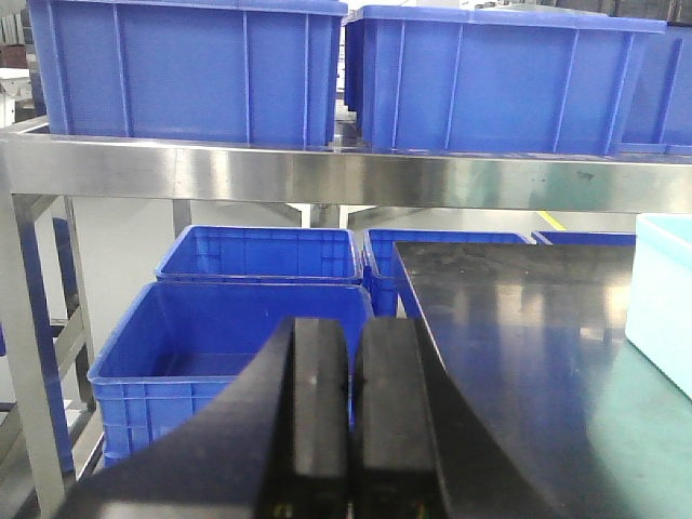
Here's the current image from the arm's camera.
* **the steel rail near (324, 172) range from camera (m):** 0.58
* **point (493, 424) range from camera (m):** 0.32
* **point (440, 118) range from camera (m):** 0.63
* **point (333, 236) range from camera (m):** 1.27
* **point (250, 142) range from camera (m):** 0.61
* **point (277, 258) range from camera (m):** 1.30
